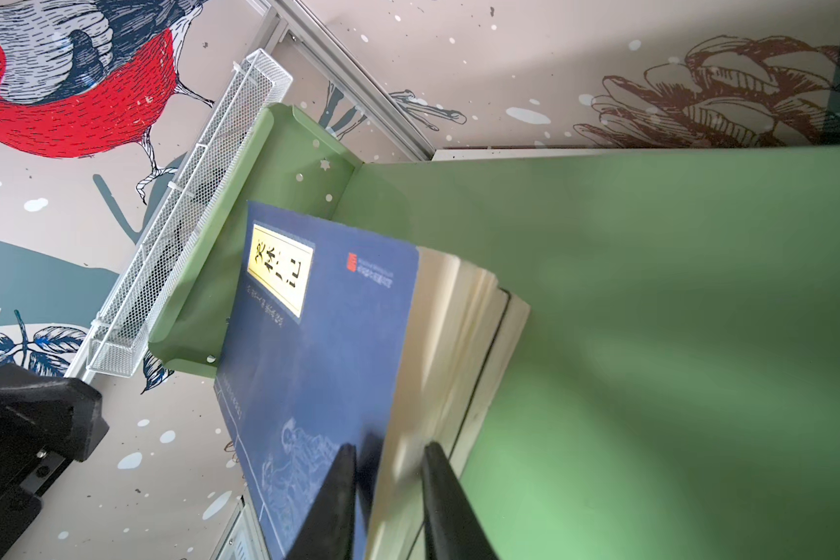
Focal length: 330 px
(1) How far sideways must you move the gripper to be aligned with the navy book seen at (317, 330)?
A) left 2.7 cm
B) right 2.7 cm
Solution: A) left 2.7 cm
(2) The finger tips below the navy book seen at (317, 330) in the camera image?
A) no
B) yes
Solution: B) yes
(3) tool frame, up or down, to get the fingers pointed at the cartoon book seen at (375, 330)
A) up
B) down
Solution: A) up
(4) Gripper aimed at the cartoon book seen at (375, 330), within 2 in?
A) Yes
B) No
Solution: A) Yes
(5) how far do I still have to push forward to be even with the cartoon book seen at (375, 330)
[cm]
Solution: 2.1 cm
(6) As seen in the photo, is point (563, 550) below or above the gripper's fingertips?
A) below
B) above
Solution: A) below
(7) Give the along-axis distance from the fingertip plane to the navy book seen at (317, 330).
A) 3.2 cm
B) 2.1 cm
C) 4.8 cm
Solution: C) 4.8 cm
